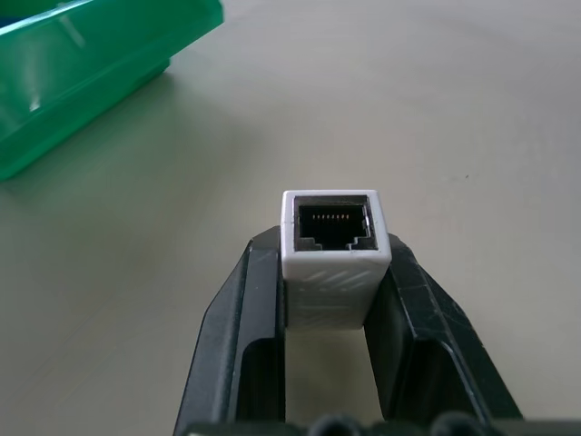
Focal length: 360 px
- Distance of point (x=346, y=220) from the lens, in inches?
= 3.1
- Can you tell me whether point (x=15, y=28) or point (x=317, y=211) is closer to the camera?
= point (x=317, y=211)
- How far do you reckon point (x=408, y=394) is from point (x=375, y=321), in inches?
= 0.6
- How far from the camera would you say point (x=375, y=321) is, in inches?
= 2.9
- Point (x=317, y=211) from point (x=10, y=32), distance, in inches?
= 3.9
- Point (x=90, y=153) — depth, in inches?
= 5.3
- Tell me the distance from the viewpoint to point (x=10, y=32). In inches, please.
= 3.8
